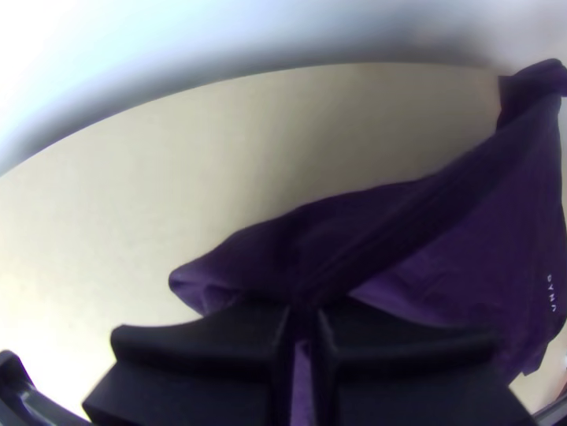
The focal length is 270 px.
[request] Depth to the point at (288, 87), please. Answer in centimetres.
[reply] ~27.8 centimetres
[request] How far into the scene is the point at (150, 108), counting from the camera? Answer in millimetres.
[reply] ~246 millimetres
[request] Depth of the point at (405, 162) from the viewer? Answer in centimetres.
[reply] ~28.3 centimetres
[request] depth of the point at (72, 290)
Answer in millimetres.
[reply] ~194 millimetres
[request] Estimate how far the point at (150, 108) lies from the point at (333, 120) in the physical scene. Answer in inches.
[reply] ~7.8 inches
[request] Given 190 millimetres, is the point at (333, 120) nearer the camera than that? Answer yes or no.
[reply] no
